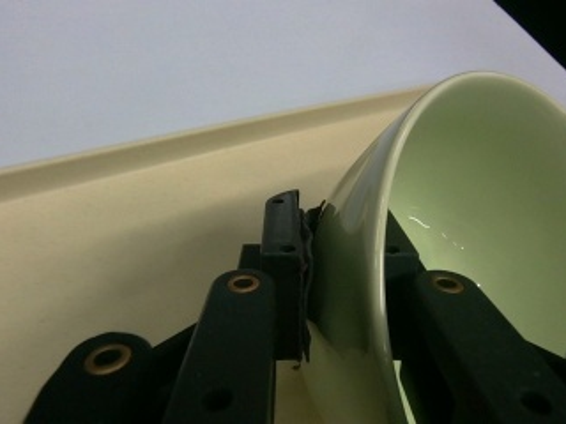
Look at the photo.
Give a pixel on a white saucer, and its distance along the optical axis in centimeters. no white saucer visible
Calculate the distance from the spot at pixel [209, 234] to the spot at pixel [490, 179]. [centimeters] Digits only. 12.7
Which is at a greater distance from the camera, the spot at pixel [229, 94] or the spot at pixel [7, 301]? spot at pixel [229, 94]
